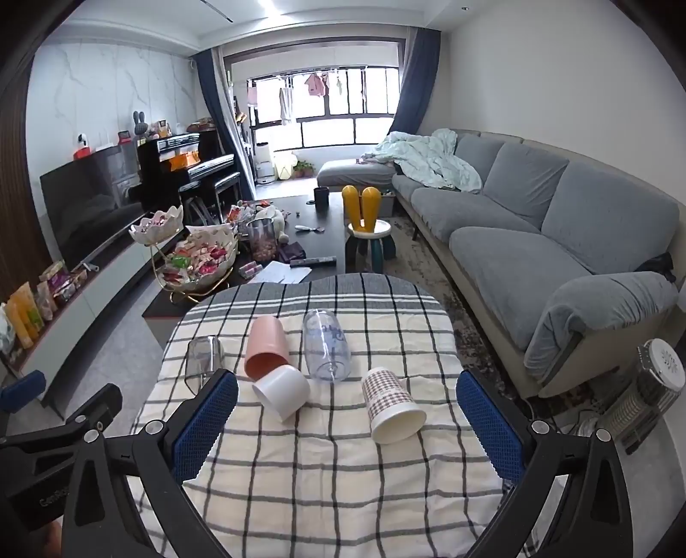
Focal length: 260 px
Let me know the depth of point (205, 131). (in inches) 97 inches.
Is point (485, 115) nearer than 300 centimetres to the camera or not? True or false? True.
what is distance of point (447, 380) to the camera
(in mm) 391 millimetres.
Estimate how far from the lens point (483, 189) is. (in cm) 169 centimetres.
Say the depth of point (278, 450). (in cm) 31 centimetres.
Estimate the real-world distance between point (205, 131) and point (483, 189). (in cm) 316 centimetres.
